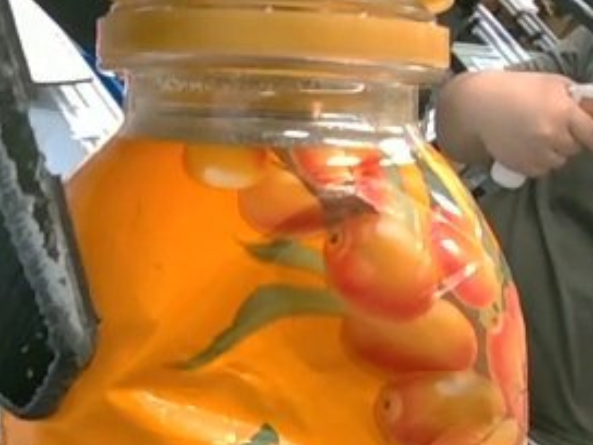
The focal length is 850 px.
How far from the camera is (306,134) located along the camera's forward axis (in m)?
0.092

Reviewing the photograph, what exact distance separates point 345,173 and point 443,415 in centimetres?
2.7

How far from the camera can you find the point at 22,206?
0.072 metres

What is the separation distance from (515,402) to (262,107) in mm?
43

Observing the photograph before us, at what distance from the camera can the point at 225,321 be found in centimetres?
8.5

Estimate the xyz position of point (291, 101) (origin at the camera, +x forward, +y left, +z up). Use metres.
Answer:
(0.093, 0.001, 0.013)

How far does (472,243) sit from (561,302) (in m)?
0.904

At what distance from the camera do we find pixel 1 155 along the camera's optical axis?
6.9 cm

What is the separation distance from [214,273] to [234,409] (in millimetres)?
14

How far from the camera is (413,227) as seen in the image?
90mm

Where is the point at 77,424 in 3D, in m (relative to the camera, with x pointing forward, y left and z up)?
(0.083, 0.022, -0.020)

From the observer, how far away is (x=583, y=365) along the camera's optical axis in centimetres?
95.7

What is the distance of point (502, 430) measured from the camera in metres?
0.092

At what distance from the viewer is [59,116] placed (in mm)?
842

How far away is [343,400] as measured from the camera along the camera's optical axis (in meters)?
0.086

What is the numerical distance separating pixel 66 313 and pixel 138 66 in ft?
0.103

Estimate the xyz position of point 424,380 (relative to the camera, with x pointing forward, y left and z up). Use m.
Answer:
(0.087, -0.013, -0.016)
